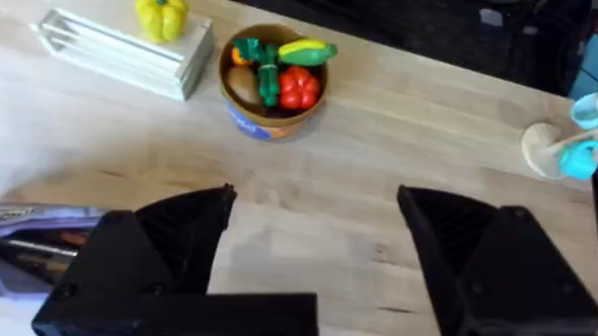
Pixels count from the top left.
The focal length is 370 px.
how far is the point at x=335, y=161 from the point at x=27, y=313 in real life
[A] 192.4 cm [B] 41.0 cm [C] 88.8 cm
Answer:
[B]
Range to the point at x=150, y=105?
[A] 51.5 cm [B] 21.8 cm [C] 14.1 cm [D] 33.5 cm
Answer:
[A]
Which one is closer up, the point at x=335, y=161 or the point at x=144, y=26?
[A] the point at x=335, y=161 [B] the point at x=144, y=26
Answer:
[B]
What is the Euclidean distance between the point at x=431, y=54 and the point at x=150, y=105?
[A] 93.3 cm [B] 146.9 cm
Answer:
[B]
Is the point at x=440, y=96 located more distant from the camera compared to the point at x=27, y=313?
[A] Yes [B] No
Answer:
[A]
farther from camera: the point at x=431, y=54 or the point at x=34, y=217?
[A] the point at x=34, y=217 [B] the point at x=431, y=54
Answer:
[B]
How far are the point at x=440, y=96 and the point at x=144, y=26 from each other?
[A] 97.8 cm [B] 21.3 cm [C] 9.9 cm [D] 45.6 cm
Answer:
[D]
